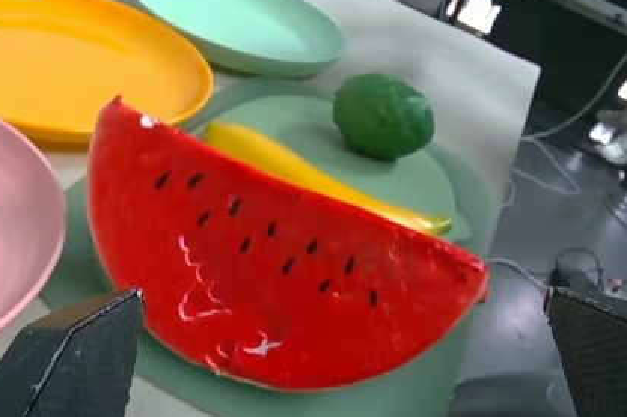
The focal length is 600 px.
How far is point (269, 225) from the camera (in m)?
0.208
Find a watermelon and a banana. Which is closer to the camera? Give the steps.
Watermelon: at (278, 285), depth ~ 21.0 cm
Banana: at (247, 145), depth ~ 32.4 cm
Comparison: 21.0 < 32.4
Closer to the camera: watermelon
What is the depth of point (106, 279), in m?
0.245
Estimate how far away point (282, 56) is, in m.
0.488
